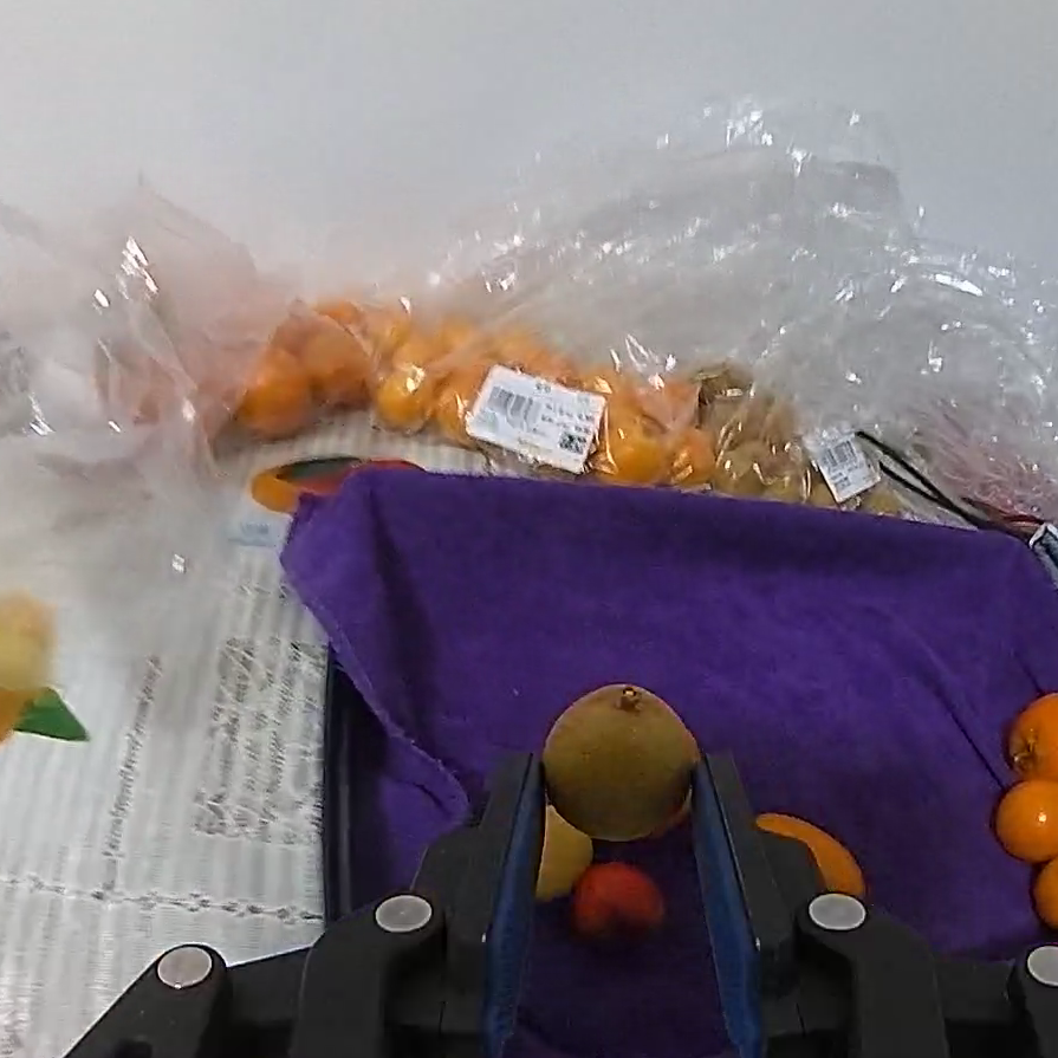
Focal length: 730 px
Between the small round yellow-green fruit at [617, 753] and the small red fruit at [617, 903], the one closer to the camera is the small round yellow-green fruit.
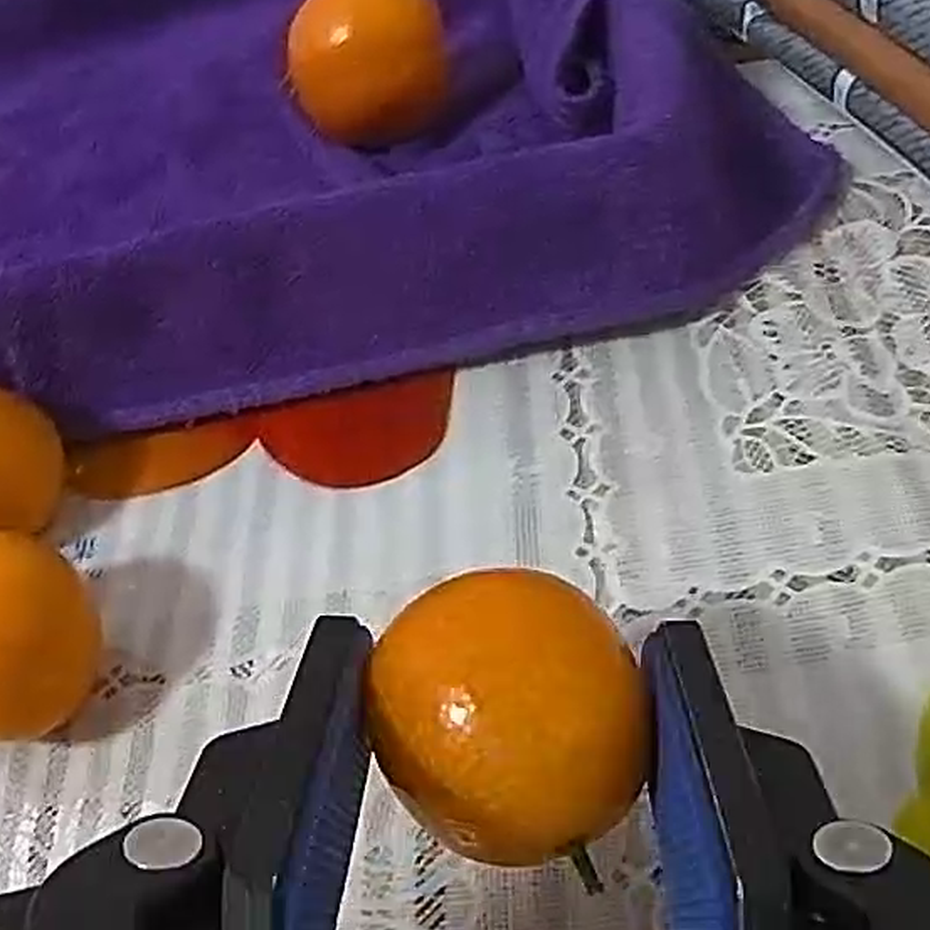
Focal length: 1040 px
Between the purple towel at [44, 118] and the orange at [510, 725], the one closer to the camera is the orange.
